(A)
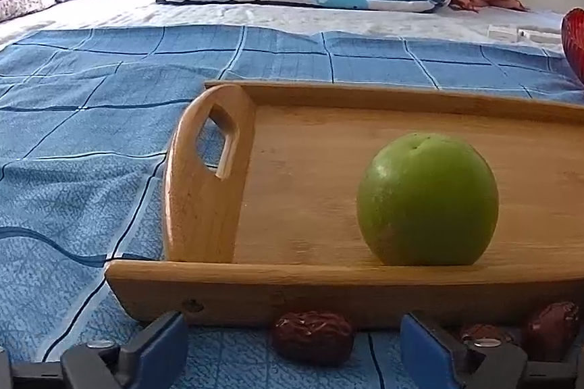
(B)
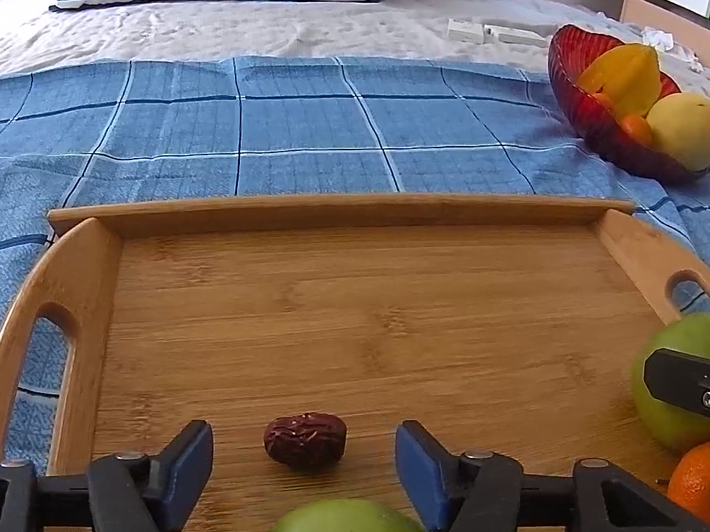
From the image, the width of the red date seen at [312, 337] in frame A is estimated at 1.9 cm.
